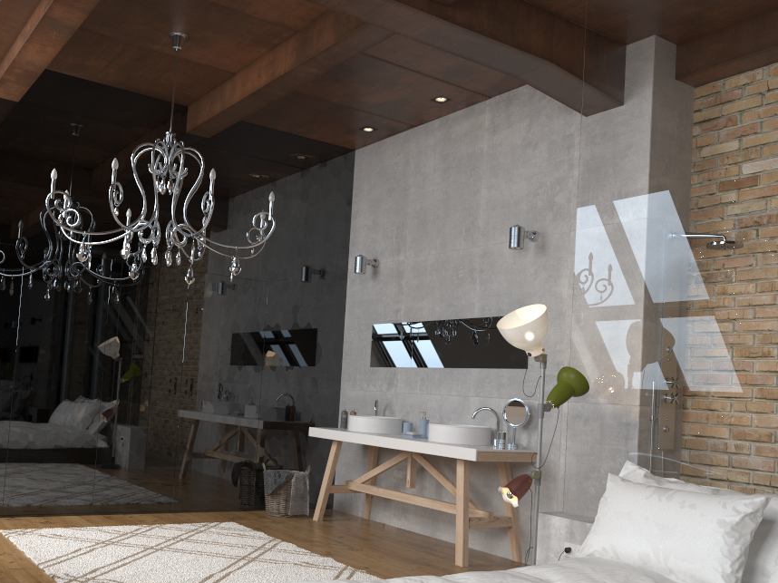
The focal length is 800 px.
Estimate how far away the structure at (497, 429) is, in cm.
562.6
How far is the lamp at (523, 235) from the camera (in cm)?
553.3
